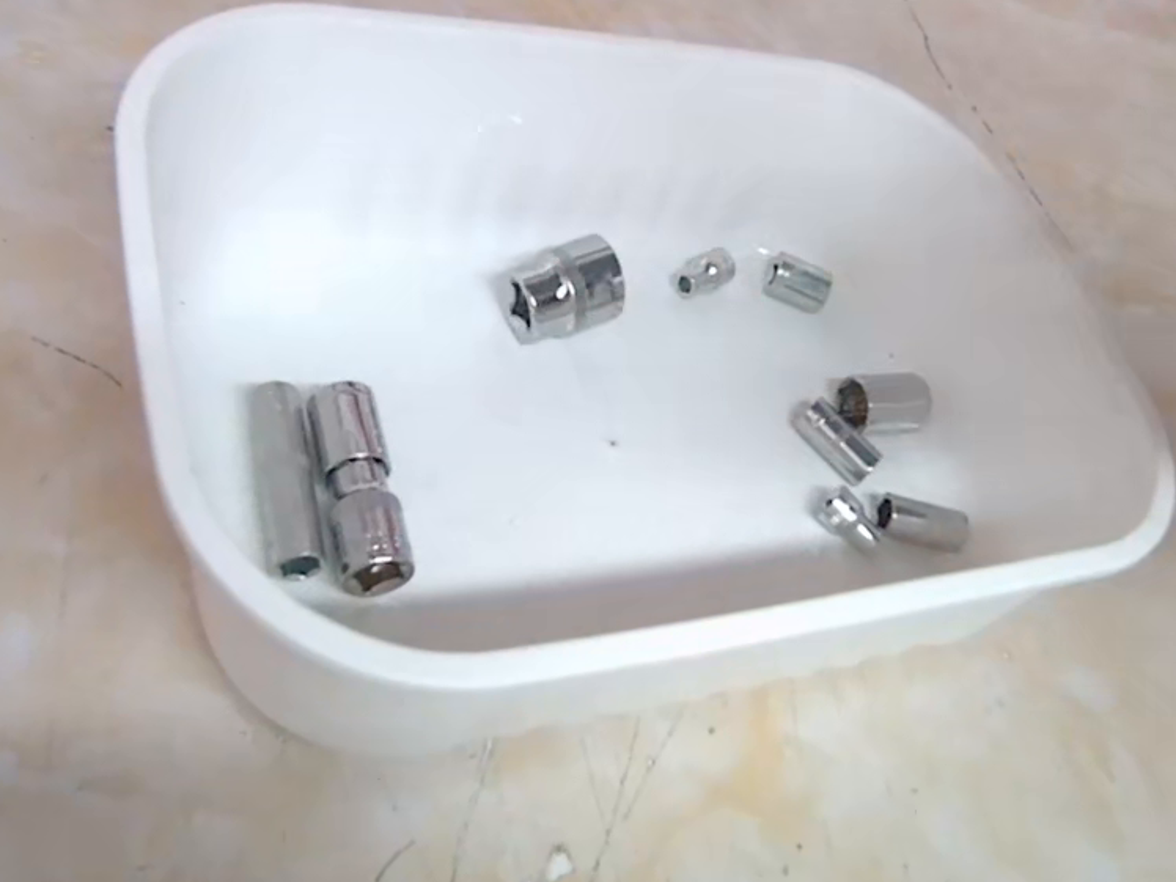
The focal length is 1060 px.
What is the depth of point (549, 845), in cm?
22.8
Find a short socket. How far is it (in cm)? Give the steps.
Pixel: (566, 285)
Edges: (503, 311), (621, 269)
Size in pixels = √((621 − 503)² + (311 − 269)²) = 125 px
Physical size ≈ 3.5 cm
Distance = focal length × physical size / size in pixels = 1060 × 3.5 / 125 = 29.7 cm
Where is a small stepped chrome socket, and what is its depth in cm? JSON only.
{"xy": [797, 285], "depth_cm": 34.8}
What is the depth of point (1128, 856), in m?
0.281
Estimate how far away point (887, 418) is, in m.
0.323
